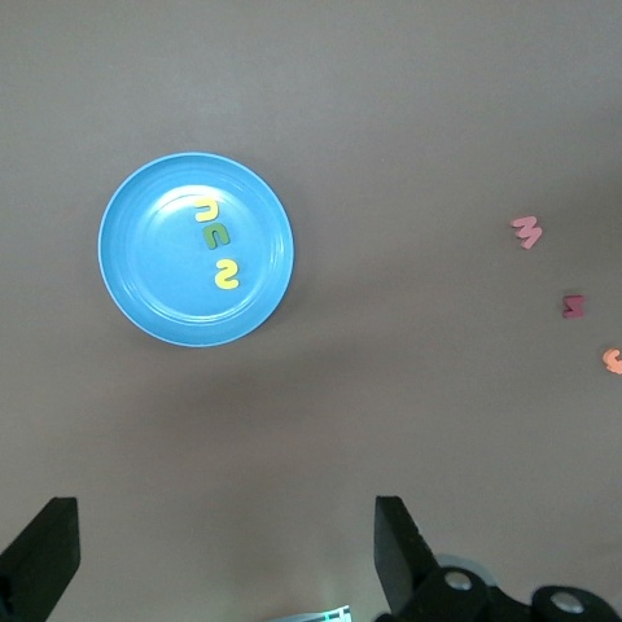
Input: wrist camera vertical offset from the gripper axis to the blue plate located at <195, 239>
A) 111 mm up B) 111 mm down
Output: A
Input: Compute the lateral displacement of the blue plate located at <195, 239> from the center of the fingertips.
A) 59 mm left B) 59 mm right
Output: A
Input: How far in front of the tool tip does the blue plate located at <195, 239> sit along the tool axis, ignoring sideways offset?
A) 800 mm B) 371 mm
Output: B
